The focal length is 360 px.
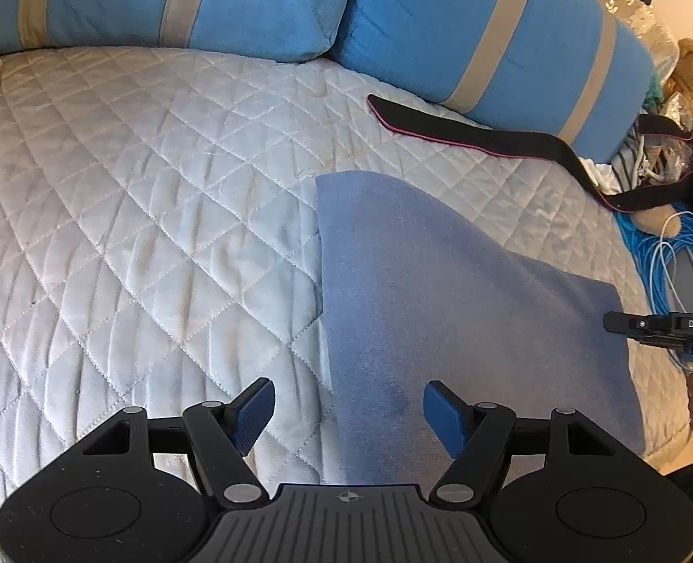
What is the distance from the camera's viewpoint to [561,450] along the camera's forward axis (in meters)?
0.065

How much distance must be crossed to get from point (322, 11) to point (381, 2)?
78 millimetres

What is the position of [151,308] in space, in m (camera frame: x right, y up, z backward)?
(-0.115, -0.014, -0.190)

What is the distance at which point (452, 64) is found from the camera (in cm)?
41.0

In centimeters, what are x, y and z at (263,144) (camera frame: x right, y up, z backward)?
(-7.0, 11.7, -28.5)

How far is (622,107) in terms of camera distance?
1.523ft

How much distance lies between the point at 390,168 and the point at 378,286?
196 mm

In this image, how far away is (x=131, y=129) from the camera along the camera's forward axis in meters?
0.256

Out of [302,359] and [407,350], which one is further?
[302,359]

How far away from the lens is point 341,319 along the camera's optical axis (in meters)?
0.194

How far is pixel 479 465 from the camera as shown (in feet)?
0.212

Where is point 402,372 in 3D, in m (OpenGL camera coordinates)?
(0.028, -0.045, -0.173)

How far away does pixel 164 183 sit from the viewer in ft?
0.785

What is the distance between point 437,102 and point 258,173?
328 millimetres

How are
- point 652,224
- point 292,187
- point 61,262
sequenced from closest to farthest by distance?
point 61,262 < point 292,187 < point 652,224

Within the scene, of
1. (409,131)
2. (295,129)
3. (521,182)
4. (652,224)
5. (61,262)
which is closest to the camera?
(61,262)

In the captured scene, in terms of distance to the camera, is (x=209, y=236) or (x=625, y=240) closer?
(x=209, y=236)

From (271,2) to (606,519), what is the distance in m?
0.468

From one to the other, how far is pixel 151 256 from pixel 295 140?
0.159 meters

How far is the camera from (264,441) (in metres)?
0.176

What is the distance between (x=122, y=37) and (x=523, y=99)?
558mm

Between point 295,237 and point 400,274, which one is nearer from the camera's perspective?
point 400,274

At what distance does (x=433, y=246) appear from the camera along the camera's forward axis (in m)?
0.218
